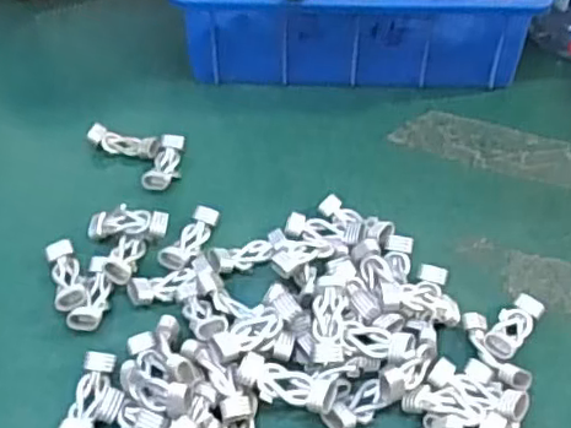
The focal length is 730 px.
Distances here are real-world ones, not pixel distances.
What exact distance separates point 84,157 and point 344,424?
237mm

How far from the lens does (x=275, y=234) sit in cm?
40.1

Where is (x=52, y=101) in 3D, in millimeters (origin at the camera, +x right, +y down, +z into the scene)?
(-159, -77, 500)

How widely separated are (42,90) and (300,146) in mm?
188

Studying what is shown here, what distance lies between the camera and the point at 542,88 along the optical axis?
1.654 feet

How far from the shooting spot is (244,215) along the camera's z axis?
419 millimetres

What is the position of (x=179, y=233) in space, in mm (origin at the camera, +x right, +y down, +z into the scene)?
(-59, 11, 410)

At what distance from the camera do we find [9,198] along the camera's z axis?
430mm

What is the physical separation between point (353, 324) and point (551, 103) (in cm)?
24.4

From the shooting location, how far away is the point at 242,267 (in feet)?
1.277

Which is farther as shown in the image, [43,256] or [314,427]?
[43,256]

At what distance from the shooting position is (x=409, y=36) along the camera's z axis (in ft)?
1.552

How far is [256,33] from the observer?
1.557 feet

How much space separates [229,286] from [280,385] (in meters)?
0.071

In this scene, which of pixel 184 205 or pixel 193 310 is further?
pixel 184 205

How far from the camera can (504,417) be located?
315mm

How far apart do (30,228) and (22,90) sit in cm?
14.1

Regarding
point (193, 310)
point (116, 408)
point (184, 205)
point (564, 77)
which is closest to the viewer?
point (116, 408)

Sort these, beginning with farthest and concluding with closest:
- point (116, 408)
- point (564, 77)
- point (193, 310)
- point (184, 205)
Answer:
1. point (564, 77)
2. point (184, 205)
3. point (193, 310)
4. point (116, 408)

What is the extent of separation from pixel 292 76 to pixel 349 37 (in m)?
0.048

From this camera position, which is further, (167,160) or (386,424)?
(167,160)

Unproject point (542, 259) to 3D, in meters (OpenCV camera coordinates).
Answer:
(0.140, 0.025, 0.397)

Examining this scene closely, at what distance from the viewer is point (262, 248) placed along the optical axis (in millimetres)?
398
